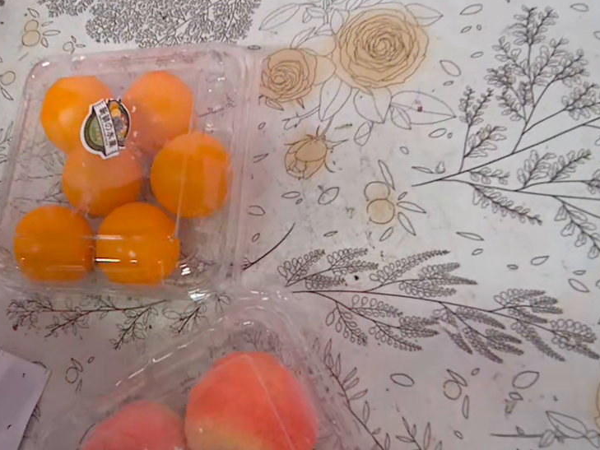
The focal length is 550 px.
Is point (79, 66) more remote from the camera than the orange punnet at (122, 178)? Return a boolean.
true
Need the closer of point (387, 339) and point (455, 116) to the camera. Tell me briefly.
Looking at point (387, 339) and point (455, 116), the camera sits closer to point (387, 339).
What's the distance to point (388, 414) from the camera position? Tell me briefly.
The range from the camera to point (388, 414) is 201 millimeters.
